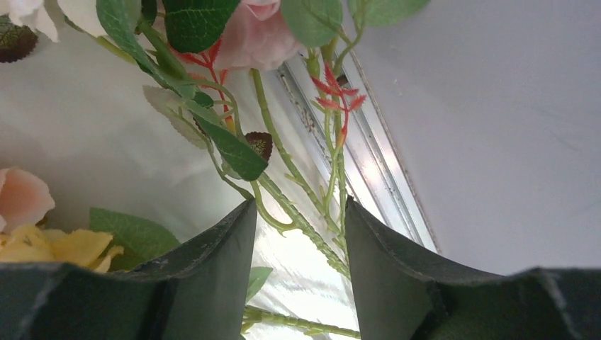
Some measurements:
In the depth comparison of the spot at 421,194 and the spot at 223,195, the closer one is the spot at 223,195.
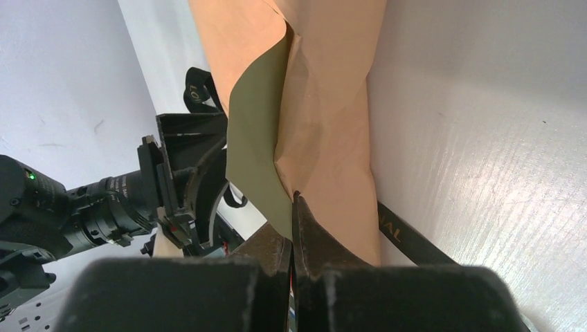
In the depth comparison of the spot at 538,147 and the spot at 342,134, the closer one is the spot at 538,147.
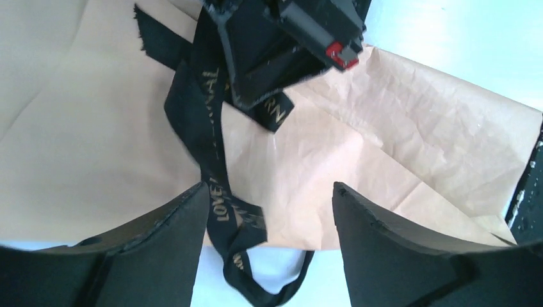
In the depth comparison of the spot at 360,113 and the spot at 219,18, the closer one is the spot at 219,18.
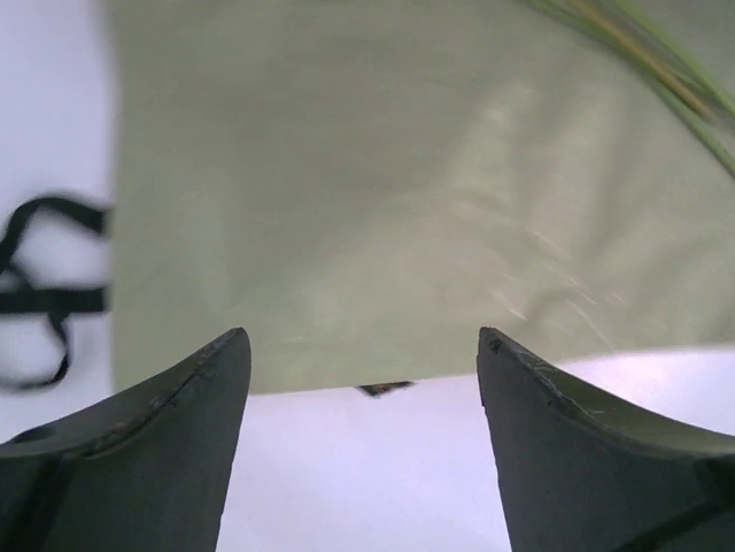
In the depth comparison of the spot at 25,322 and the spot at 203,127, the closer one is the spot at 203,127.
